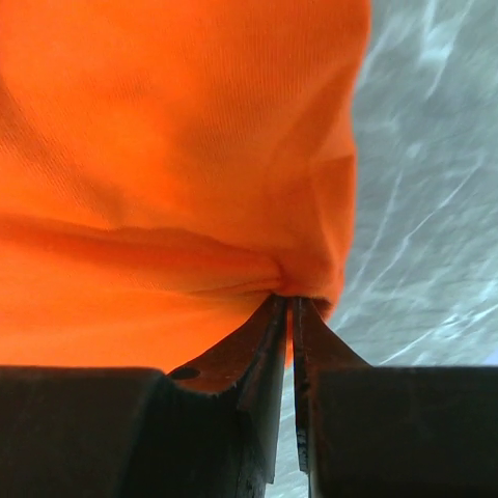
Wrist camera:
- Side offset from my fingertips to the orange cloth near (161, 150) (centimetres)?
- left 2.9 cm
